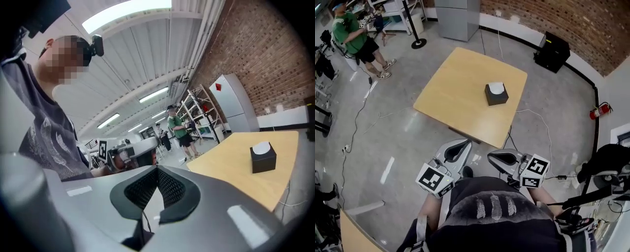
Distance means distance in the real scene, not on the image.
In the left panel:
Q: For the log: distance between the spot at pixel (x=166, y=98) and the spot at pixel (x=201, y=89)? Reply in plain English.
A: The spot at pixel (x=166, y=98) and the spot at pixel (x=201, y=89) sit about 2.08m from each other.
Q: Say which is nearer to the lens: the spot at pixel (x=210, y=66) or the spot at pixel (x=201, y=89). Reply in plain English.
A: Between the spot at pixel (x=210, y=66) and the spot at pixel (x=201, y=89), the one that comes first in depth is the spot at pixel (x=210, y=66).
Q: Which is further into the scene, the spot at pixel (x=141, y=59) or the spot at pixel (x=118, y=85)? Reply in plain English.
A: Comparing the spot at pixel (x=118, y=85) and the spot at pixel (x=141, y=59), the more distant object is the spot at pixel (x=118, y=85).
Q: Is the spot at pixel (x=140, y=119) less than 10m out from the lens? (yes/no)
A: Yes.
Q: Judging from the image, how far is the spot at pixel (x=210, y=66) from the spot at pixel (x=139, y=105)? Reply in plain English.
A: Taking depth into account, the spot at pixel (x=210, y=66) and the spot at pixel (x=139, y=105) are 3.21m apart.
